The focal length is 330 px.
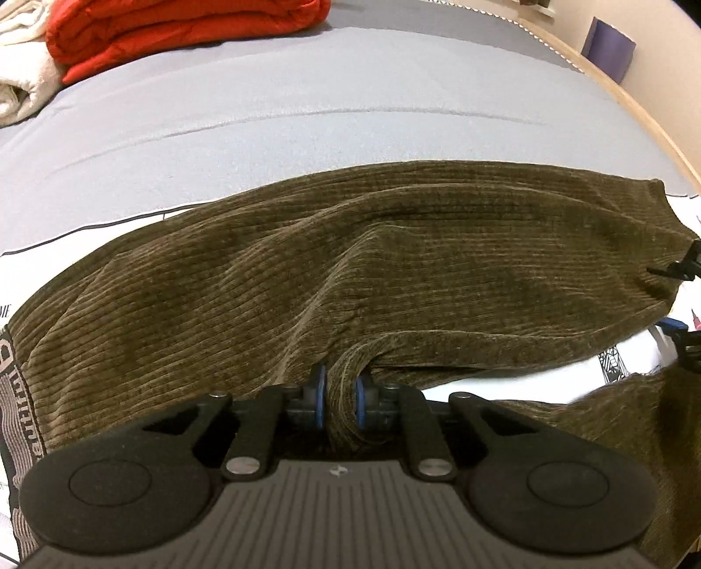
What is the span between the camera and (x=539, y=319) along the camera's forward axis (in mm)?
192

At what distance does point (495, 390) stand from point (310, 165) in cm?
24.0

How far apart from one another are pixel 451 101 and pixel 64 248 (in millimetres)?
491

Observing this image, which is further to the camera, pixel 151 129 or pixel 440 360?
pixel 151 129

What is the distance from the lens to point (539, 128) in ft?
1.21

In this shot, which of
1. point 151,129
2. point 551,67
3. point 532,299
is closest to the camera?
point 532,299

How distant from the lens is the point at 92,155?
296 millimetres

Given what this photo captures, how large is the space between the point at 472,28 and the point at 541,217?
0.83 metres

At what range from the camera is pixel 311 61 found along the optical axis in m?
0.41

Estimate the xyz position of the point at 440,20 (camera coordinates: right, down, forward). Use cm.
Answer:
(27.9, -76.1, 64.0)

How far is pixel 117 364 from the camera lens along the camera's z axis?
0.16 meters

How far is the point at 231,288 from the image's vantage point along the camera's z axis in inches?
7.44

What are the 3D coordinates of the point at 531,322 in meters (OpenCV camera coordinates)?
(0.128, 0.020, 0.191)

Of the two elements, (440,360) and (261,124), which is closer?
(440,360)

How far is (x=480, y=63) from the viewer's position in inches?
18.76

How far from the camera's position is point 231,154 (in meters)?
0.29

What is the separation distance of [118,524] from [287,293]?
0.526ft

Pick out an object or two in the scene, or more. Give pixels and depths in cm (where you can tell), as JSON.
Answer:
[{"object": "grey sheet", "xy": [350, 109], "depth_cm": 34.0}, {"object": "white printed cloth", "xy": [621, 363]}, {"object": "folded red garment", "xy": [175, 31]}, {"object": "cream towel", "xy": [22, 74]}]
